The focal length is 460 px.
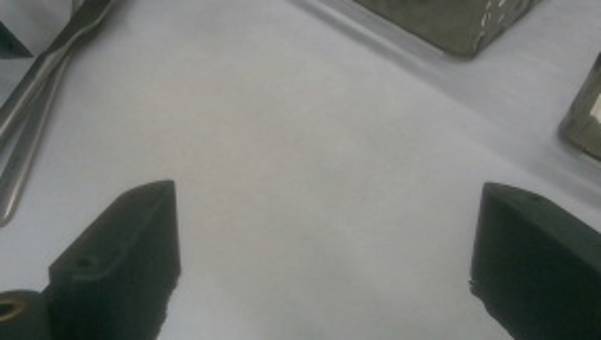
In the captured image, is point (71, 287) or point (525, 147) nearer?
point (71, 287)

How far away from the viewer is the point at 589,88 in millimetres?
190

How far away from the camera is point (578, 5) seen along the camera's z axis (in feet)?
0.886

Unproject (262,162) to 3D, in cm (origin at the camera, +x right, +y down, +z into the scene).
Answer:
(-1.8, -0.3, 21.9)

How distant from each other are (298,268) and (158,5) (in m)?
0.205

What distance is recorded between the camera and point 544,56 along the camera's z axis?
0.814 ft

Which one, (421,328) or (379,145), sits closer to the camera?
(421,328)

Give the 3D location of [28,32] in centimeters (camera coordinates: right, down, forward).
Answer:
(-17.3, -8.7, 28.8)

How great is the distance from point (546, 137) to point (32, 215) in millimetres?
241

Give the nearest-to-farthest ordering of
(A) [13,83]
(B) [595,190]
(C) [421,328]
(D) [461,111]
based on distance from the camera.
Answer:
1. (C) [421,328]
2. (B) [595,190]
3. (D) [461,111]
4. (A) [13,83]

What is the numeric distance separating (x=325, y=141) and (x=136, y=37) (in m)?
0.142

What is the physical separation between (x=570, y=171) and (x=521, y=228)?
0.144 metres

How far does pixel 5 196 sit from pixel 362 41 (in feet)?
0.661

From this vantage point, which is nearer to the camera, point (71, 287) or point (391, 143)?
point (71, 287)

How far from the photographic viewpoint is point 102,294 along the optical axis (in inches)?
2.52

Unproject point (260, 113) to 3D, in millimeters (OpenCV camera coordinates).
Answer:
(-21, -29, 237)

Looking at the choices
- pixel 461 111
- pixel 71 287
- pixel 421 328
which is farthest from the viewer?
pixel 461 111

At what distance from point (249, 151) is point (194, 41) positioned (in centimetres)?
9.4

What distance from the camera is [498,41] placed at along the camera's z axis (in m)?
0.257

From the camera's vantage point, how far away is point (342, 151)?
22.0cm

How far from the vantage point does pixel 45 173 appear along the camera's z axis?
0.732 feet

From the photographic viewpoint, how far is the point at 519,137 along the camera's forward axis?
0.716ft

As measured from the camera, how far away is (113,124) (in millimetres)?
239
